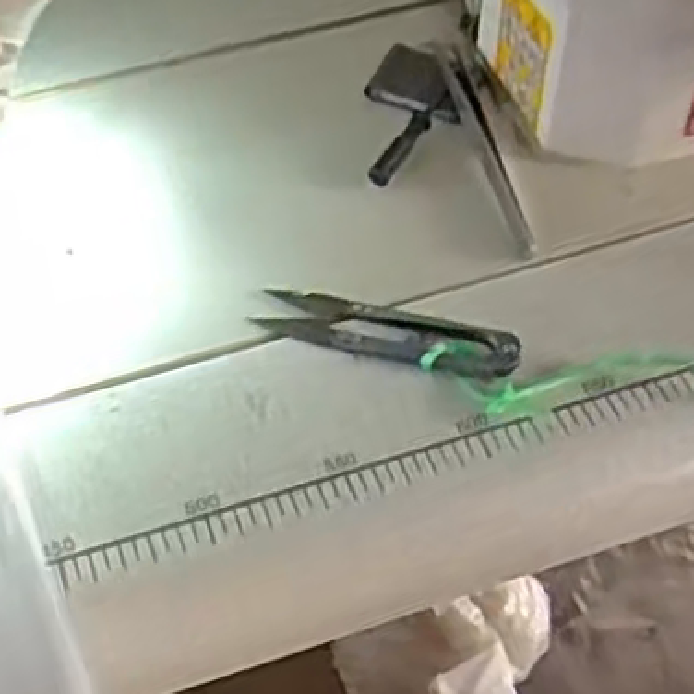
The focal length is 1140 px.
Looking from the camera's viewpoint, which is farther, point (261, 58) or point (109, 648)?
point (261, 58)

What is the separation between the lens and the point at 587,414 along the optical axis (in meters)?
0.40

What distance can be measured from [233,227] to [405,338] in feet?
0.31

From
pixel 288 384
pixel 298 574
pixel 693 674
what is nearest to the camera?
pixel 298 574

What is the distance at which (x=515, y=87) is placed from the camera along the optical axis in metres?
0.49

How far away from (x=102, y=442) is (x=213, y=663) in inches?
3.43

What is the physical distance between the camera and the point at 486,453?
394 millimetres

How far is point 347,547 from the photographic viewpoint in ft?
1.23

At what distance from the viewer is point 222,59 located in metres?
0.53

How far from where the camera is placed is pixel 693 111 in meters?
0.46

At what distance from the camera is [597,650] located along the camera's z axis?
0.85 metres

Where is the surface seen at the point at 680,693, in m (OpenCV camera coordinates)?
(0.243, 0.253, 0.830)

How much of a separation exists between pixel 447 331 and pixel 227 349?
0.267 ft

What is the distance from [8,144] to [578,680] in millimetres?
589

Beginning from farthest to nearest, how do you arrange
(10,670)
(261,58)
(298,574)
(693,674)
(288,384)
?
1. (693,674)
2. (261,58)
3. (288,384)
4. (298,574)
5. (10,670)

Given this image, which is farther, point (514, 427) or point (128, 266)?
point (128, 266)

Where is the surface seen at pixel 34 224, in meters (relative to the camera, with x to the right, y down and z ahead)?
(-0.127, -0.050, 0.461)

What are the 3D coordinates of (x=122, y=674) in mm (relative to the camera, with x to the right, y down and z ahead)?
(-71, 103, 354)

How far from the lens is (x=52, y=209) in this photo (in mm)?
467

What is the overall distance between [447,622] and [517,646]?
0.04m

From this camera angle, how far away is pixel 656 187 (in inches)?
18.21

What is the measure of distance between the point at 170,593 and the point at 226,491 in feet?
0.13
